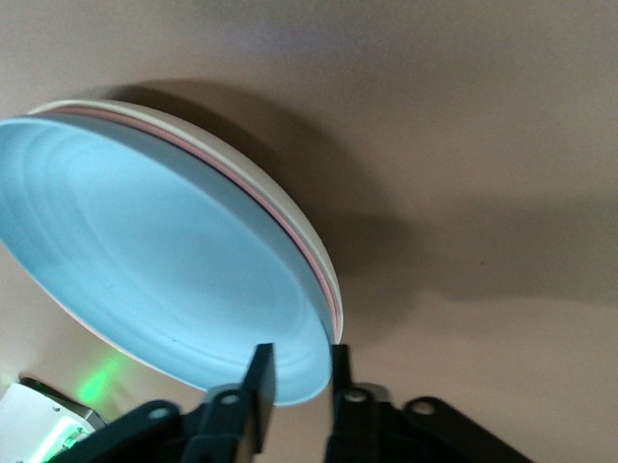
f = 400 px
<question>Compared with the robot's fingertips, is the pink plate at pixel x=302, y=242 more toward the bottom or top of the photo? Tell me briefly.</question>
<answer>The pink plate at pixel x=302, y=242 is nearer the top of the photo than the robot's fingertips.</answer>
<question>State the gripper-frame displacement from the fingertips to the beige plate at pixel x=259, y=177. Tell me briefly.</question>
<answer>1.6 cm left, 7.7 cm up and 0.2 cm back, gripper frame.</answer>
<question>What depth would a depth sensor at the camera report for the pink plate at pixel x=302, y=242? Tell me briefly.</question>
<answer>Approximately 15.5 cm.</answer>
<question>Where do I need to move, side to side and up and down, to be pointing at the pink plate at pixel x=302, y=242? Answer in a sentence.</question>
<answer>Correction is 0.1 cm right and 5.2 cm up.</answer>
